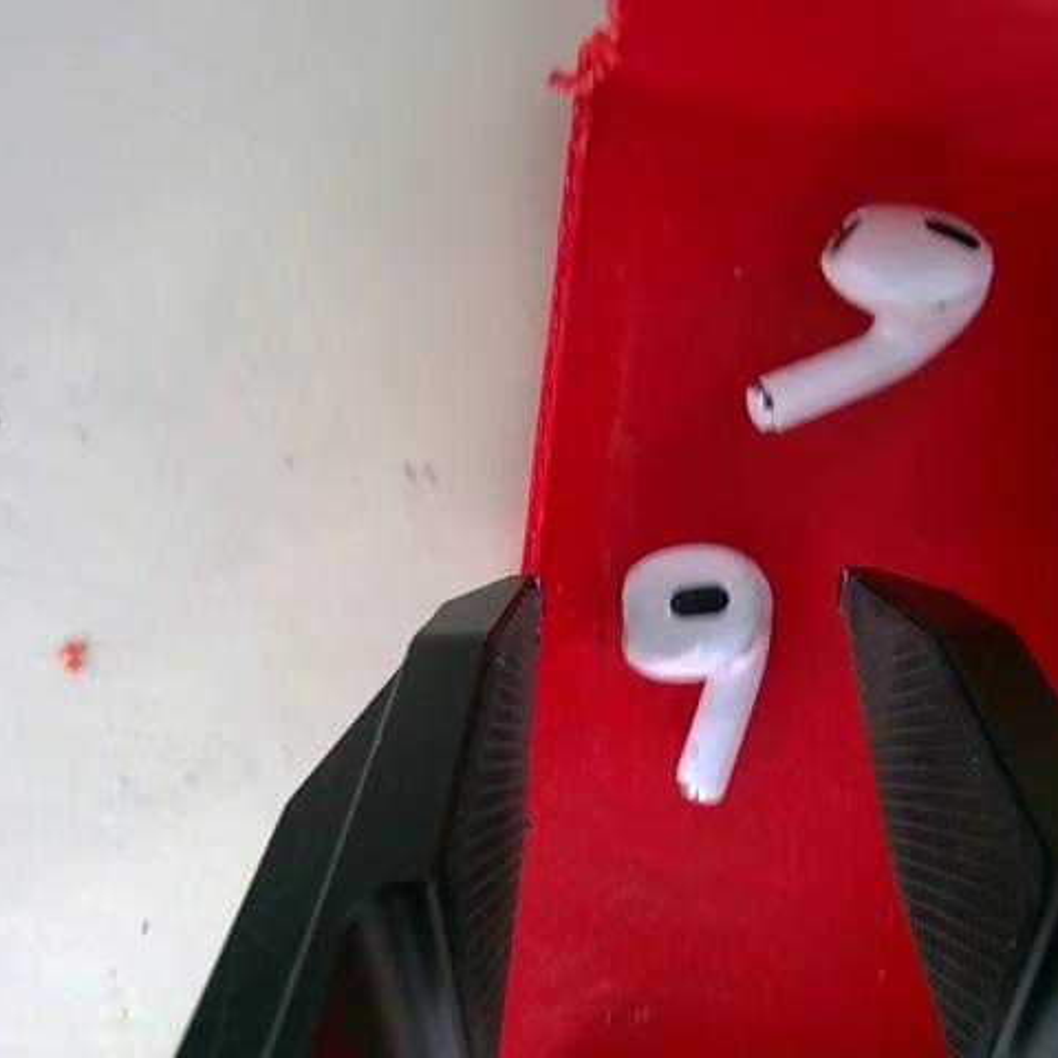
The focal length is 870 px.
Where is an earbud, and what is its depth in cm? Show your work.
Pixel: (911, 265)
Edge pixels: (830, 410), (938, 213)
Size in the image = √((938 − 830)² + (410 − 213)²) = 225 px
Real size ≈ 2.7 cm
Distance from the camera = focal length × real size ÷ size in the image = 870 × 2.7 ÷ 225 = 10.4 cm
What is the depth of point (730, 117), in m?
0.113
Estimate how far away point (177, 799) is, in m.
0.127
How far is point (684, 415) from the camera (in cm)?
12.0
